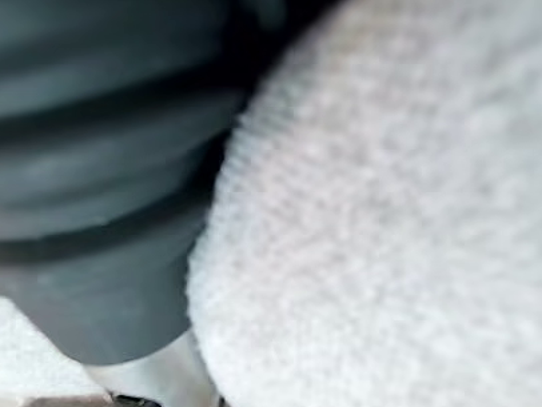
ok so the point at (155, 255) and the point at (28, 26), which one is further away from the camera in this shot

the point at (155, 255)

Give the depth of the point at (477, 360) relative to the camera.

~1.7 inches

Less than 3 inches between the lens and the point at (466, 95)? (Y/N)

Y

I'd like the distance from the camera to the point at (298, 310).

~2.4 inches

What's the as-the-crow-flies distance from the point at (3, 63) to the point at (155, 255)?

~1.2 inches

